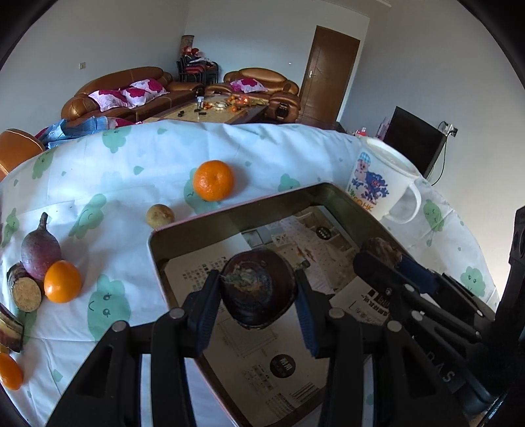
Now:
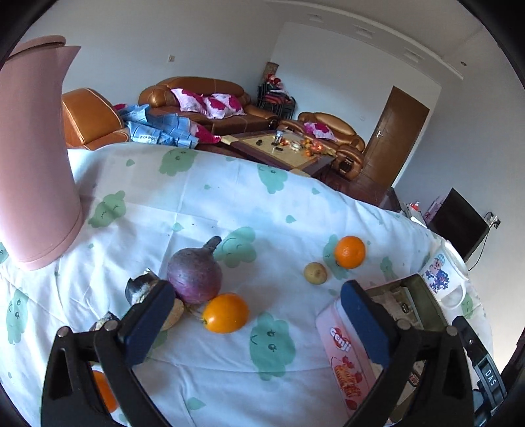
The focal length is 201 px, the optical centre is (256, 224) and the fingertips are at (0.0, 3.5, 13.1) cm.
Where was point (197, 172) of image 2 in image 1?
[56, 164]
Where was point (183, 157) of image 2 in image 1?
[46, 156]
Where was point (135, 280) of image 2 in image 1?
[8, 272]
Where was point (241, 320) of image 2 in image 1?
[72, 286]
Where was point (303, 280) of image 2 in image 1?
[150, 229]
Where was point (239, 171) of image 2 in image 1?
[85, 146]
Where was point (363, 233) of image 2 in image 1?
[237, 155]
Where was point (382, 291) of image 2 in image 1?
[275, 217]
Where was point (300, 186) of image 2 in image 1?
[143, 133]
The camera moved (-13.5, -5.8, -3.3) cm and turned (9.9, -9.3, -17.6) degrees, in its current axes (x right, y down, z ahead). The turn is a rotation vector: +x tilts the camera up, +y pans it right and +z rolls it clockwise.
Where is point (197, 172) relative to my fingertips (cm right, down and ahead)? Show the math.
Same point in image 1: (56, 164)
Lens distortion: too large to triangulate
Depth ≈ 25.2 cm
Right of the camera ≈ -7.8 cm
Down from the camera ≈ -6.9 cm
Offset = (right, down, depth) - fingertips = (-7.8, -6.9, 25.2) - (0.0, 3.5, 13.1) = (-7.8, -10.4, 12.1) cm
Between the fingers? no
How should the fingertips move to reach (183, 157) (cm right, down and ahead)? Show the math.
Same point in image 1: (46, 156)
Lens distortion: too large to triangulate
Depth ≈ 25.3 cm
Right of the camera ≈ -10.0 cm
Down from the camera ≈ -9.3 cm
Offset = (right, down, depth) - fingertips = (-10.0, -9.3, 25.3) - (0.0, 3.5, 13.1) = (-10.0, -12.8, 12.2) cm
Between the fingers? no
